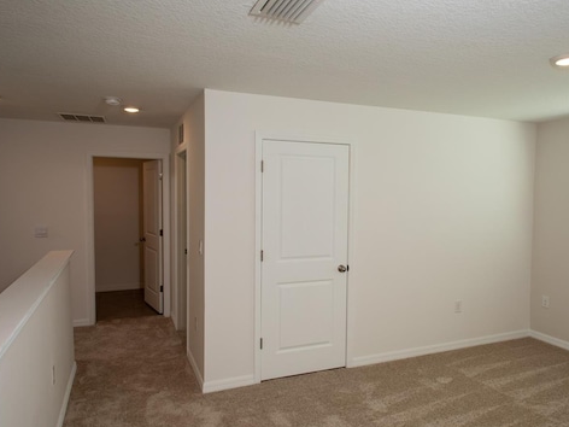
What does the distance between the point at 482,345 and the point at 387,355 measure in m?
1.16

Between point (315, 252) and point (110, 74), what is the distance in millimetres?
2072

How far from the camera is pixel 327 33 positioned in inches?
80.2

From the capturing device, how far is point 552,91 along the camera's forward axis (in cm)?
302

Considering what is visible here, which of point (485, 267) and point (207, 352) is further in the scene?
point (485, 267)

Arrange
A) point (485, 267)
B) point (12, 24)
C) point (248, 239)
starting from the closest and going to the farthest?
point (12, 24) → point (248, 239) → point (485, 267)

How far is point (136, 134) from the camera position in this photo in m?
5.10

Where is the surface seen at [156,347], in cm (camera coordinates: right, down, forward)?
(-129, 136, 425)

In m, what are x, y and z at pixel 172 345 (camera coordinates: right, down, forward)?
(-1.14, 1.36, 4.32)

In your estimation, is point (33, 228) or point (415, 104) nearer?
point (415, 104)

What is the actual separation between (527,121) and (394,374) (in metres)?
3.00

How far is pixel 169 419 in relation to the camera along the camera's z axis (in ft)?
9.48

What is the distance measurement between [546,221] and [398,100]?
7.59 ft

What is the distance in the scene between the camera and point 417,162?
394 cm

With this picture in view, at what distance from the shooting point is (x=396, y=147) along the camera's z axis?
385 cm

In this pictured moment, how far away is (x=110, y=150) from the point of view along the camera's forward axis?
501 centimetres

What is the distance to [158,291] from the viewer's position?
5439 mm

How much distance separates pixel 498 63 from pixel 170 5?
1885 millimetres

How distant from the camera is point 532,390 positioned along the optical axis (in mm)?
3217

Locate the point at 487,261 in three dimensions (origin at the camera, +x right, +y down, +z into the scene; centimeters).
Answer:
(218, 51, 430)

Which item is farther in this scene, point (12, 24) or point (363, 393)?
point (363, 393)

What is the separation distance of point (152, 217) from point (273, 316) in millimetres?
2747

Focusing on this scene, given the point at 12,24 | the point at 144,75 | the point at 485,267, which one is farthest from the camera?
the point at 485,267
